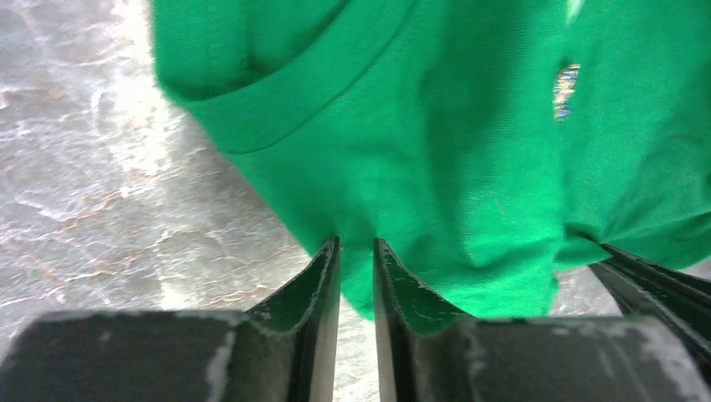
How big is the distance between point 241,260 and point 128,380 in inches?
4.72

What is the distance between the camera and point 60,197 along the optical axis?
0.373 feet

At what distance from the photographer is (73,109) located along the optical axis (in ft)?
0.34

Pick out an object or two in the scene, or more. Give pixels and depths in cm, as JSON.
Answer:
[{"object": "garment", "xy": [418, 151], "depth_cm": 13.9}, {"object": "brooch", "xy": [568, 88], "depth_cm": 14.9}]

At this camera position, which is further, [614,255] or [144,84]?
[614,255]

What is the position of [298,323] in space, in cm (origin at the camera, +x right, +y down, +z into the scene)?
(-1.2, 2.3, 6.7)

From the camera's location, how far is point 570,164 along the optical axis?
0.567 feet

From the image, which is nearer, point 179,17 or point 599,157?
point 179,17

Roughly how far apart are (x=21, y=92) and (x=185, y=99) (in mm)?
43

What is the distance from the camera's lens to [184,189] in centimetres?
12.5

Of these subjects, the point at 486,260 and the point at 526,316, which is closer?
the point at 486,260

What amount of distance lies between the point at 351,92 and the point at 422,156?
38 mm

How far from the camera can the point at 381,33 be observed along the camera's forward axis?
0.11 metres

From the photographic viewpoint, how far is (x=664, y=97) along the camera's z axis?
0.17 m

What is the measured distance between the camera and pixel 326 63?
11.2 centimetres

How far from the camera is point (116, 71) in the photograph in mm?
103

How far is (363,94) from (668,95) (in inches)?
6.17

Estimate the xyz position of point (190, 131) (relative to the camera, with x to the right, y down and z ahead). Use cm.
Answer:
(-5.5, -2.3, 11.7)
